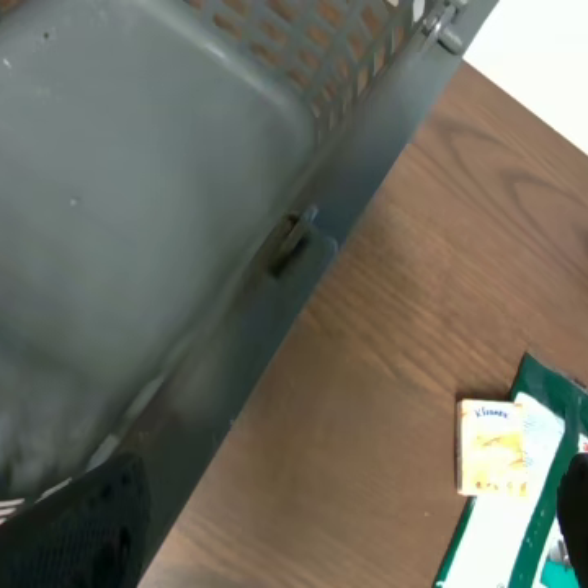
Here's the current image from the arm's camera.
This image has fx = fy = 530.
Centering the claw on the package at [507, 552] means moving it 12.6 cm to the right and 29.9 cm down.
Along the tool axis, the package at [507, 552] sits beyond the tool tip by 21.8 cm.
